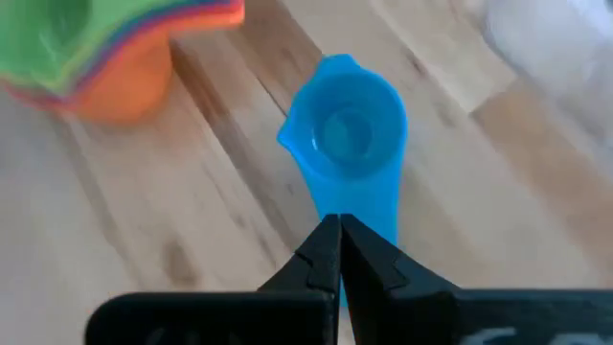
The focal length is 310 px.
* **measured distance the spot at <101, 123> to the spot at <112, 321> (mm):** 231
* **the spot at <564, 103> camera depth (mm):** 174
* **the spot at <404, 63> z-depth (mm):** 192
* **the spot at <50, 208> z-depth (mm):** 215
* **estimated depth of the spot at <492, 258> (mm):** 168
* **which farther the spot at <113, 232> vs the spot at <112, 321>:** spot at <113, 232>
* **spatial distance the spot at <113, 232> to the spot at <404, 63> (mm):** 218
